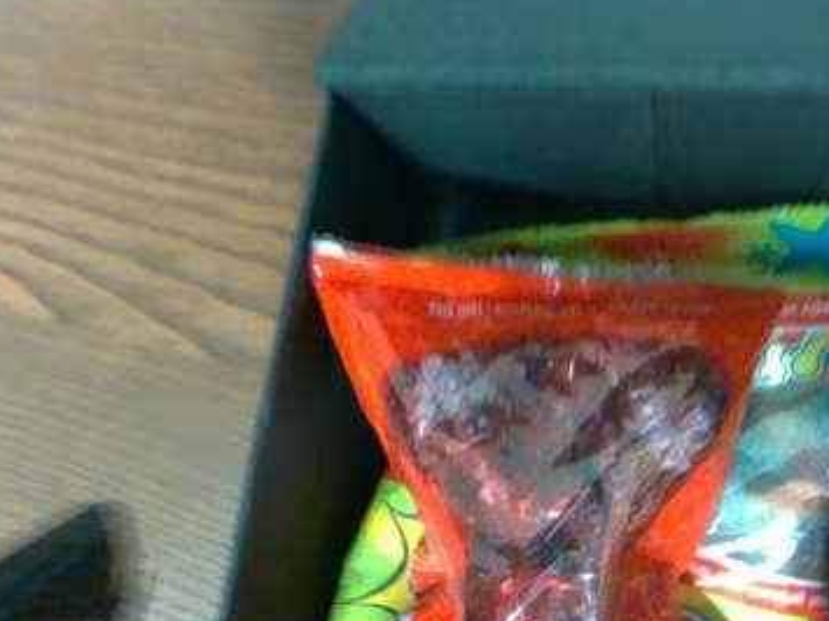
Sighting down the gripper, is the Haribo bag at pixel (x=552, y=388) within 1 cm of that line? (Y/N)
N
